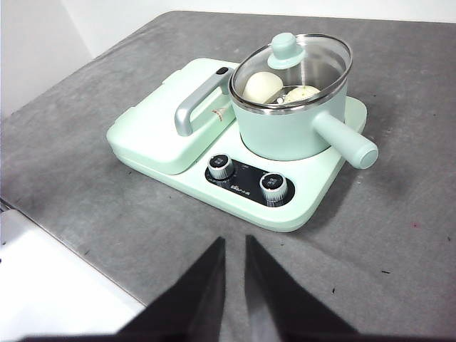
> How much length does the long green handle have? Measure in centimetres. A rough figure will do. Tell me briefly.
Best guess, 9 centimetres.
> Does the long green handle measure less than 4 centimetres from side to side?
yes
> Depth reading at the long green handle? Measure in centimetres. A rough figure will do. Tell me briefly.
The depth is 35 centimetres.
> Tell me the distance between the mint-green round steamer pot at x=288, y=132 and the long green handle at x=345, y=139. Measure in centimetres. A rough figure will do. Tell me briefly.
Roughly 7 centimetres.
